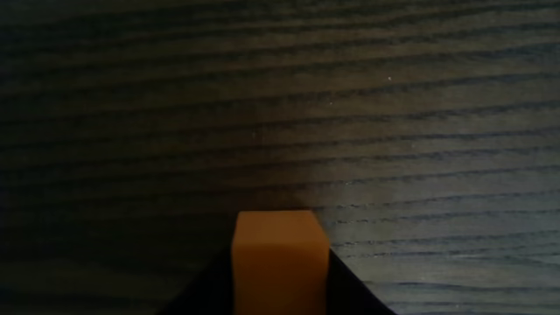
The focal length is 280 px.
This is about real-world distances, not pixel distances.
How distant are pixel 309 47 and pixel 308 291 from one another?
7.7 centimetres

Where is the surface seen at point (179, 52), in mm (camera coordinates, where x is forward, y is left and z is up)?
(94, 31, 35)

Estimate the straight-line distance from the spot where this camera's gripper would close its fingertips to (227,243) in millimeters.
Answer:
18

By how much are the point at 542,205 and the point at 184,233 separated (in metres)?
0.138

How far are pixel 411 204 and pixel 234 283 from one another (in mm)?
72

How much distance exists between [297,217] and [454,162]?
0.210 feet

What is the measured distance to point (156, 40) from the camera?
0.092 meters

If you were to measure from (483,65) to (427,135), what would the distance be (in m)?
0.032

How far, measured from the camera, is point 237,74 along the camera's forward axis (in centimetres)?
9.5

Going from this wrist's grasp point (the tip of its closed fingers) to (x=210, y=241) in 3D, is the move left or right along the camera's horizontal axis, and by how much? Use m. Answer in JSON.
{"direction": "left", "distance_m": 0.023}

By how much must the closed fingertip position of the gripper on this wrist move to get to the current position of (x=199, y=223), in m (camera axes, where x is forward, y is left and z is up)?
(0.003, 0.026, 0.013)

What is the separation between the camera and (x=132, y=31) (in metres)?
0.091

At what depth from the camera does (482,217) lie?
110 millimetres

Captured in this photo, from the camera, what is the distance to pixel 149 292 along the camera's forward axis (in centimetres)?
10.1

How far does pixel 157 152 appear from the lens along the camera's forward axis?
9.6cm

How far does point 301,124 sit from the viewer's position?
0.099 meters

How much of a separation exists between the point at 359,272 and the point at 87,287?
9.8cm

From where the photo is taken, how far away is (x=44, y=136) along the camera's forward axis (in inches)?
3.67

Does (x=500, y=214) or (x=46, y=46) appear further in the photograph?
(x=500, y=214)

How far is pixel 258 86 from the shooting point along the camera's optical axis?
9.7cm

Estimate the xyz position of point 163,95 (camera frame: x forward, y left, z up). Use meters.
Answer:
(0.094, 0.037, 0.021)

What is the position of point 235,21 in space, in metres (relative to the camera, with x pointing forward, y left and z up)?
(0.094, 0.013, 0.046)
